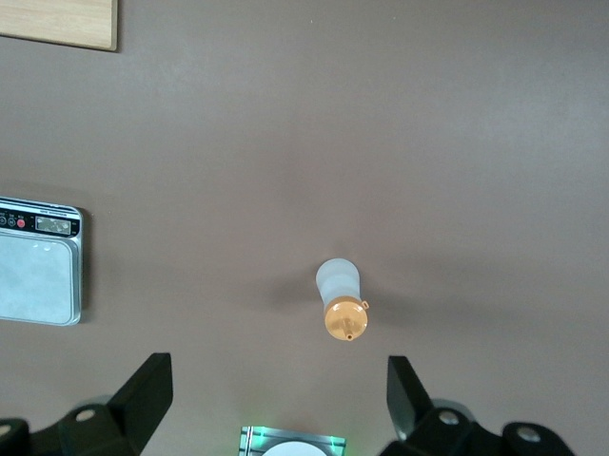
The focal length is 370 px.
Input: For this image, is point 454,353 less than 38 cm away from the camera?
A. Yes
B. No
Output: B.
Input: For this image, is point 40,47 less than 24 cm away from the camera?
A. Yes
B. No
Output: B.
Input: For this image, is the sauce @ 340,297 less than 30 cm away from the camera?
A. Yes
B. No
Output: B.
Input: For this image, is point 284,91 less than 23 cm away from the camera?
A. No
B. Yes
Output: A.
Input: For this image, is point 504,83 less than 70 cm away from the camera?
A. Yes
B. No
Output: A.
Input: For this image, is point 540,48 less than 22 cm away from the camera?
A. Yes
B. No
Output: B.
